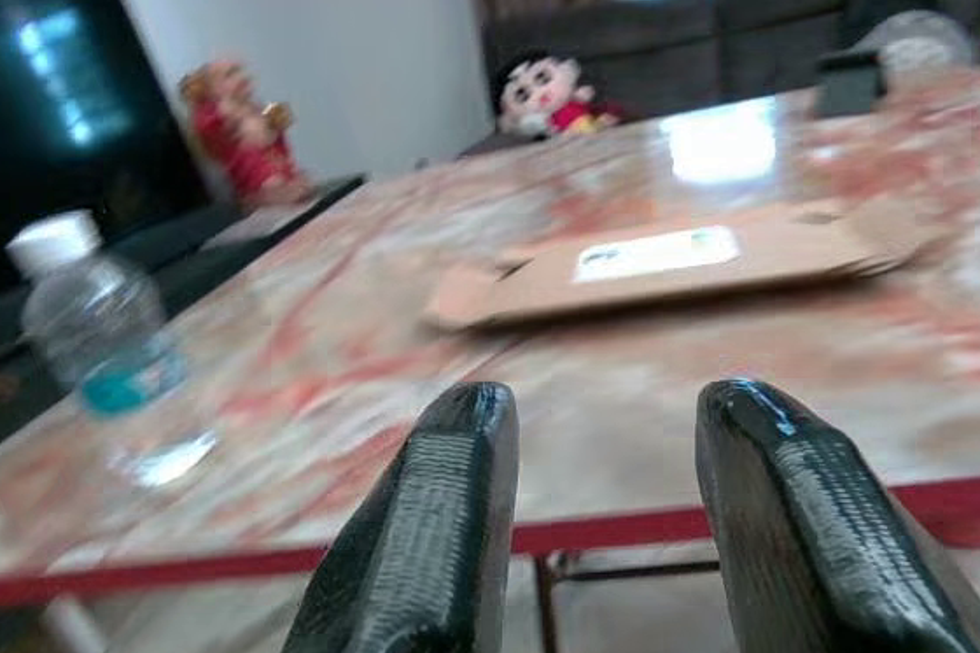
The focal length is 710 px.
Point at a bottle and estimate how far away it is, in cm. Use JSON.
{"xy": [93, 319], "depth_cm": 33.7}
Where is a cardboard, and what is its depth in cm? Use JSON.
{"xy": [798, 240], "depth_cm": 43.4}
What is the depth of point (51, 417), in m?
0.500
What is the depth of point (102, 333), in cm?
33.8
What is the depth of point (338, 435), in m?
0.373
